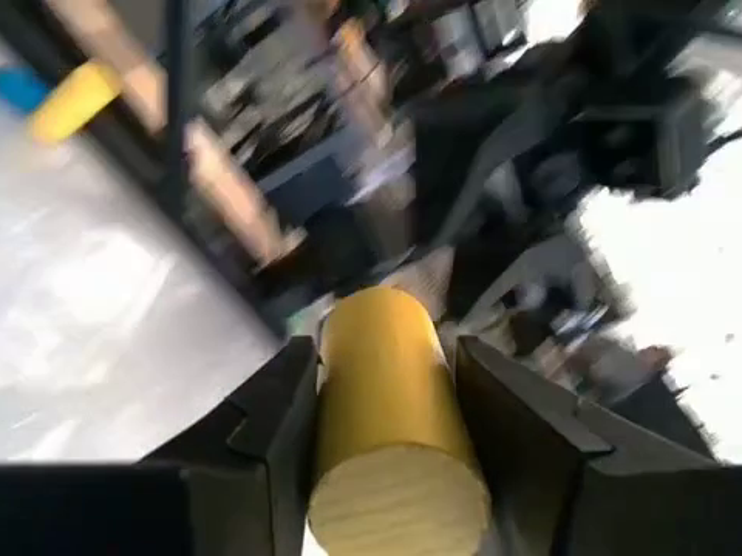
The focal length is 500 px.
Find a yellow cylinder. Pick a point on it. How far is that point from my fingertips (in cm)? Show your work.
Where the fingertips would meet: at (376, 361), depth ≈ 10.9 cm
Yellow cylinder: at (399, 502), depth ≈ 8.2 cm
Forward = object depth − fingertip depth = 8.2 − 10.9 = -2.7 cm
Right of the fingertips ≈ 0.1 cm
Down from the fingertips ≈ 1.9 cm
Distance = √(forward² + right² + down²) = √((-2.7)² + 0.1² + 1.9²) = 3.3 cm
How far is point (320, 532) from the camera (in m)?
0.083
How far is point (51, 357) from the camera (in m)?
0.304
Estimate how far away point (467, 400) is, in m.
0.091
